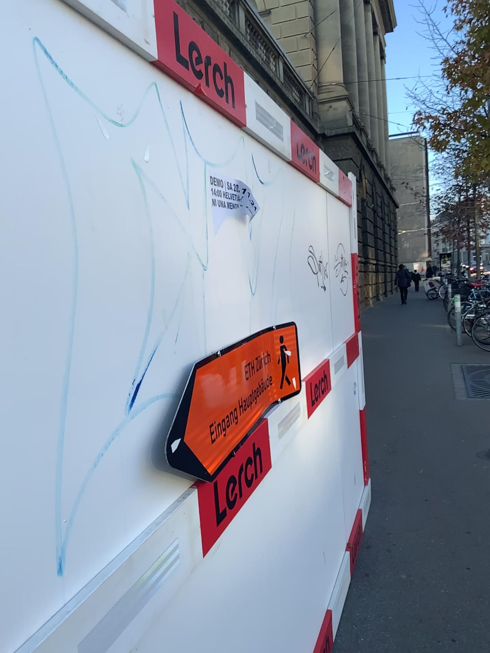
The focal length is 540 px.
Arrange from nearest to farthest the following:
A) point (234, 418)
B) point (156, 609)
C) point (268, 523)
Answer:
point (156, 609) < point (234, 418) < point (268, 523)

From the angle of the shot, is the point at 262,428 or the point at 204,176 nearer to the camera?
the point at 204,176

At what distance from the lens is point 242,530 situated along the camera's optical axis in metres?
1.37

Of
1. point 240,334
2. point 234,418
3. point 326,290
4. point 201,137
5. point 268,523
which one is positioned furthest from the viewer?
point 326,290

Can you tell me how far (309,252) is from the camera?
2.18 m

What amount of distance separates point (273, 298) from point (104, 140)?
93 centimetres

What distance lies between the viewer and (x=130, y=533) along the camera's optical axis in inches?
35.0

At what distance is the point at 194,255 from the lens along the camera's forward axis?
1171mm

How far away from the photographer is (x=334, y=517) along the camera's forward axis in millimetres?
2473

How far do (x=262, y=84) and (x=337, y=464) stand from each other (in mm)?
1714

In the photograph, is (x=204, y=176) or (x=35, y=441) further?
(x=204, y=176)

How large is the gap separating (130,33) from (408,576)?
8.78 ft

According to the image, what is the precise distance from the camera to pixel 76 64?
80 cm

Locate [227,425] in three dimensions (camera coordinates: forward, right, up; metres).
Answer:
(1.26, -0.04, -0.25)

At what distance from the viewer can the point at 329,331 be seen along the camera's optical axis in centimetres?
256

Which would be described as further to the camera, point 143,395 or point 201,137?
point 201,137

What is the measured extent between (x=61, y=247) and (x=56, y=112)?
0.62 ft

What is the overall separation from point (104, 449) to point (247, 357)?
656 millimetres

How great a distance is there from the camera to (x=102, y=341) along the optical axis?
838 millimetres

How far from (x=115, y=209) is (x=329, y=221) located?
187 cm

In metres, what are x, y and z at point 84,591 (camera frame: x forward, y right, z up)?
(0.76, -0.22, -0.38)

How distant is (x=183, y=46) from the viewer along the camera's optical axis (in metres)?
1.12

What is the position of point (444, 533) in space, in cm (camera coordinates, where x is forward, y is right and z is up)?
(309, 114, -121)
